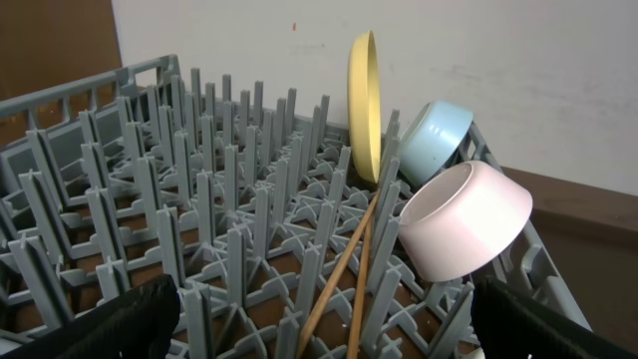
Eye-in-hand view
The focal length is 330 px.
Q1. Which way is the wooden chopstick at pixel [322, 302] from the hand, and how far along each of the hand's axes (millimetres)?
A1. 1 mm to the right, 120 mm down, 109 mm forward

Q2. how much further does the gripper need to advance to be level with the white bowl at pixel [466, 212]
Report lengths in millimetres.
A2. 136 mm

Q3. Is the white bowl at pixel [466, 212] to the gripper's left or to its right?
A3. right

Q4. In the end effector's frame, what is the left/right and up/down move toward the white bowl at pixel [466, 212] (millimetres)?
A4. 109 mm to the right, 56 mm down

